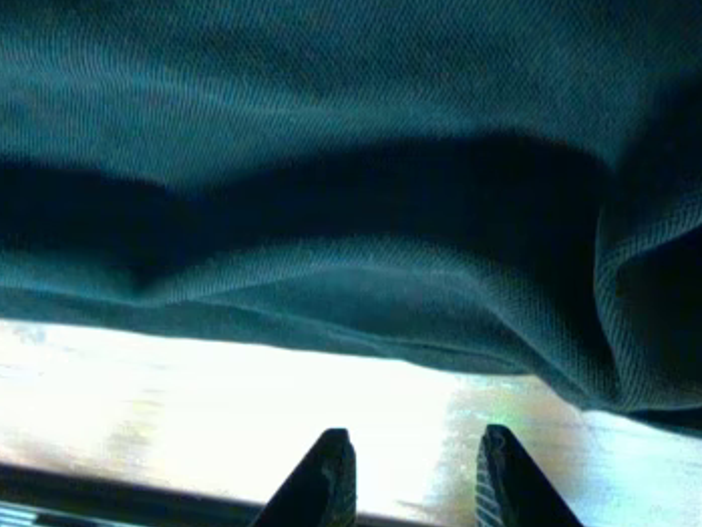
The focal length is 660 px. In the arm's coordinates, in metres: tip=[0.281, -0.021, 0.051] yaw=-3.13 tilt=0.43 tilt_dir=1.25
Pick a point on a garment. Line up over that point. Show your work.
Garment: pixel (425, 121)
Going straight down, the gripper lands at: (450, 260)
Gap right in the image: about -0.009 m
Gap up in the image: about 0.016 m
Image right, in the arm's axes = (cos(yaw), sin(yaw)) = (cos(-3.13), sin(-3.13)) = (-1.000, -0.012)
Image up, in the arm's axes = (-sin(yaw), cos(yaw)) = (0.012, -1.000)
Move = gap right * image right + gap up * image up = -0.009 * (-1.000, -0.012) + 0.016 * (0.012, -1.000) = (0.009, -0.016) m
Goal = tip + move = (0.281, -0.021) + (0.009, -0.016) = (0.290, -0.037) m
Distance to move = sqrt(0.009^2 + (-0.016)^2) = 0.018 m
Lined up before the move (within 0.02 m)? 0.018 < 0.02, so yes
